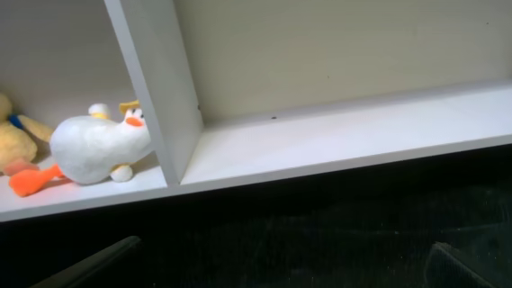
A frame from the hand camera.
divider pixel: x=153, y=88
the white duck plush at x=94, y=147 left-right relation to gripper: Left.
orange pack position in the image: Not in this picture.
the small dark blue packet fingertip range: Can't see any small dark blue packet.
